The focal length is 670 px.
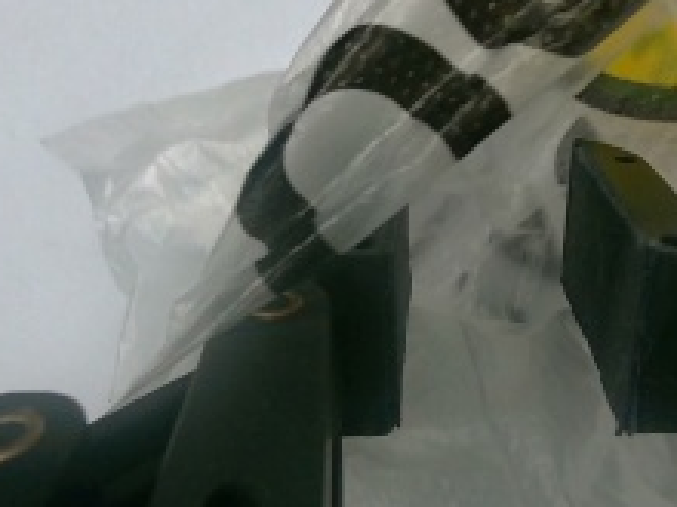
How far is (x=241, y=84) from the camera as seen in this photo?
0.16 metres

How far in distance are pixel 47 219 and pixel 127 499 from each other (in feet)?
0.36

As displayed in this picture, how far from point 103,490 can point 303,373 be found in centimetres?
2.2

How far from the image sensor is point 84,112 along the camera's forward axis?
172 millimetres

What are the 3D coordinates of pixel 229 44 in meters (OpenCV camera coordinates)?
(-0.026, -0.050, 0.164)

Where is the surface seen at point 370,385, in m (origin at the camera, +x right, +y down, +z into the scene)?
(0.004, 0.017, 0.086)

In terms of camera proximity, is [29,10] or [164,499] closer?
[164,499]

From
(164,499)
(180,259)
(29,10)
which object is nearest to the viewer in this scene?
(164,499)

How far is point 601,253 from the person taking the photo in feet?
0.28

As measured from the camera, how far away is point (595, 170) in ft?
0.30

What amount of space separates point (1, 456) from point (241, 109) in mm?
102

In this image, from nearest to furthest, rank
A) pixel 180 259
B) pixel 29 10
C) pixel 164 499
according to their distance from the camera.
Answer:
1. pixel 164 499
2. pixel 180 259
3. pixel 29 10

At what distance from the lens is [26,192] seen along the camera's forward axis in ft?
0.56

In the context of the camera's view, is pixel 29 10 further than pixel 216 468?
Yes

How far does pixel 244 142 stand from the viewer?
0.15 m

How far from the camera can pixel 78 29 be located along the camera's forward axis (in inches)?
7.22

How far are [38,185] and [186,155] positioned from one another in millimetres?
40

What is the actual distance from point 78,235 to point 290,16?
6.9cm

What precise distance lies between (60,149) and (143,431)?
11.7 centimetres

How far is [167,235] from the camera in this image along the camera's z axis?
0.476 feet

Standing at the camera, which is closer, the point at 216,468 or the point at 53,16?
the point at 216,468

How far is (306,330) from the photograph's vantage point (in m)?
0.07

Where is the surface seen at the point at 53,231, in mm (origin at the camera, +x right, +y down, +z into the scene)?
(-63, -5, 162)
